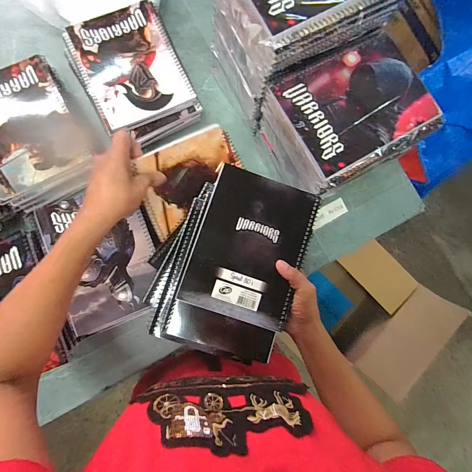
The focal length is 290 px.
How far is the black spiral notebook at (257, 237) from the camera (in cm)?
39.5
